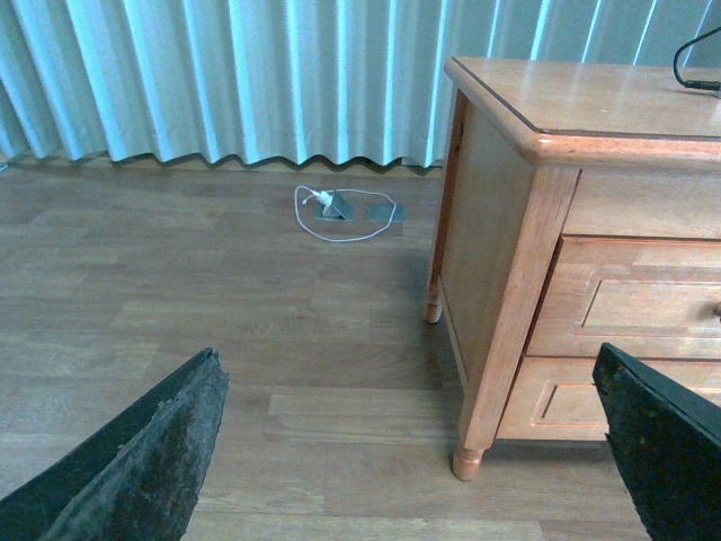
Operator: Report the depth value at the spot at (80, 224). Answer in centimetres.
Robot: 121 centimetres
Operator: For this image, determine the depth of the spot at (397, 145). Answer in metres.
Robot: 1.56 metres
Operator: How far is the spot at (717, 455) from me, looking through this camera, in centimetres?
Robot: 7 centimetres
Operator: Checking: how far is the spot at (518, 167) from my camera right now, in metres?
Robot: 0.40 metres
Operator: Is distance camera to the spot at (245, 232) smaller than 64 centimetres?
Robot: Nope
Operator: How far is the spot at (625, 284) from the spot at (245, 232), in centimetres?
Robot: 98 centimetres
